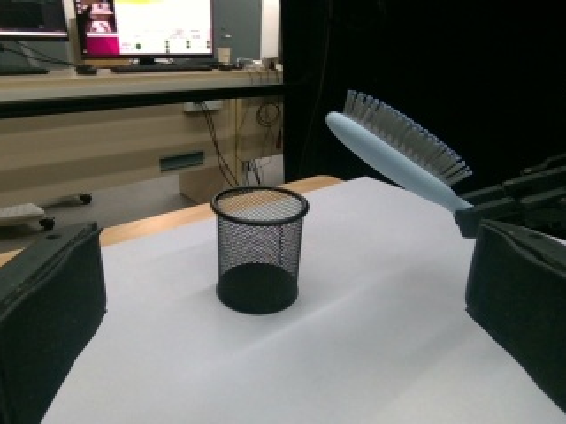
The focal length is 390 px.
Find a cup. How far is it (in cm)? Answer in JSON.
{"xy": [253, 251], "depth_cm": 33.0}
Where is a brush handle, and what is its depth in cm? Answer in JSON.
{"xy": [381, 156], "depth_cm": 28.3}
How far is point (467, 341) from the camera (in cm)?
32.5
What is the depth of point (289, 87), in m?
1.469
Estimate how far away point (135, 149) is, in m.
1.540
